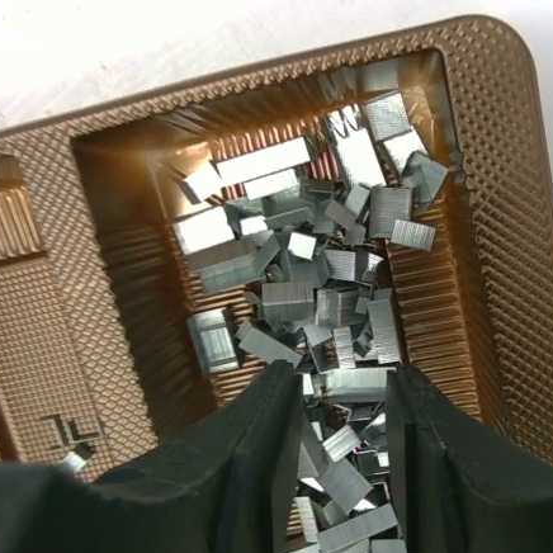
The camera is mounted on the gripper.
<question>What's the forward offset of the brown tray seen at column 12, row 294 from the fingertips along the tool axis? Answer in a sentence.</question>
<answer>The approach-axis offset between the TCP and the brown tray seen at column 12, row 294 is 4.7 cm.</answer>
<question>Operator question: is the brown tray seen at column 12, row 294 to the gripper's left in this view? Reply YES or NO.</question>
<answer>YES</answer>
